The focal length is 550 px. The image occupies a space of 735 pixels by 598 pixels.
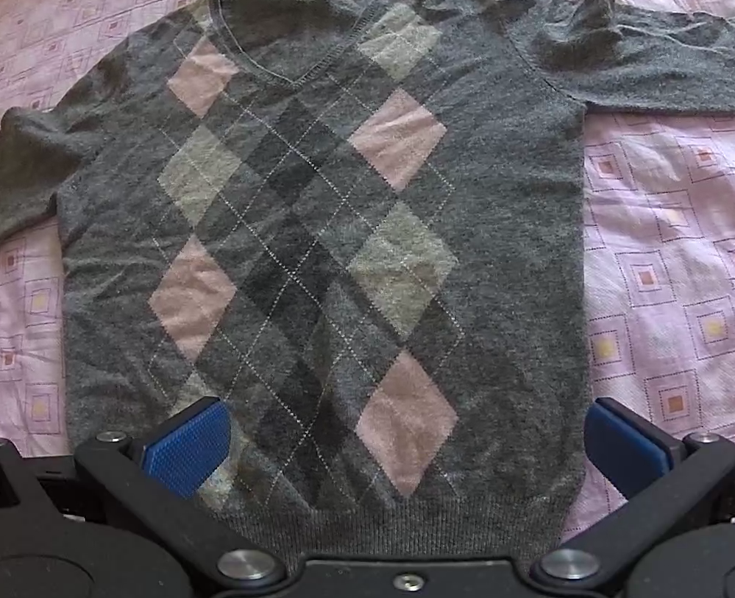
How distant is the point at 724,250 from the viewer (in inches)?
12.84

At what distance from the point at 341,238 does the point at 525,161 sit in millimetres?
137

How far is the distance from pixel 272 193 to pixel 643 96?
0.288 m

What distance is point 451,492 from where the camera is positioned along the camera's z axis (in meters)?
0.313

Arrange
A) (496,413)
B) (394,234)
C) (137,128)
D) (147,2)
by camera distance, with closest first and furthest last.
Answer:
(496,413), (394,234), (137,128), (147,2)

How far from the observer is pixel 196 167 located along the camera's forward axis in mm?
396

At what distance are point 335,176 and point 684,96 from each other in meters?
0.279

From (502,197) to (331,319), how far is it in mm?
139

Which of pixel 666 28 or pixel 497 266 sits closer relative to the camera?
pixel 497 266

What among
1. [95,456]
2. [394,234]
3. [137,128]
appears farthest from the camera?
[137,128]

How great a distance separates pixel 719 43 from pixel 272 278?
16.70 inches

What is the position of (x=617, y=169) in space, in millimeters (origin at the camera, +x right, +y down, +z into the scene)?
(177, -92, 355)

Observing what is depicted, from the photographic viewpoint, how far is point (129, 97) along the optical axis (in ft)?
1.403

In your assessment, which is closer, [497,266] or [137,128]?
[497,266]

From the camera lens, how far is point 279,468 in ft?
1.068

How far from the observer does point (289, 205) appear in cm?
37.3

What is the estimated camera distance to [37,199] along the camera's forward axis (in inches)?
16.14

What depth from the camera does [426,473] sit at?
0.317 metres

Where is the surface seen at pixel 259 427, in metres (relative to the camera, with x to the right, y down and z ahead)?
(-0.068, 0.080, 0.333)

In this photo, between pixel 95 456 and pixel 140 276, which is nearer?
pixel 95 456

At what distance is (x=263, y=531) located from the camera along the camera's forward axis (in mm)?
320

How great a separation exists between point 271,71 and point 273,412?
26.8 centimetres

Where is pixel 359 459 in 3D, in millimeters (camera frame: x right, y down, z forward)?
(-6, 96, 321)
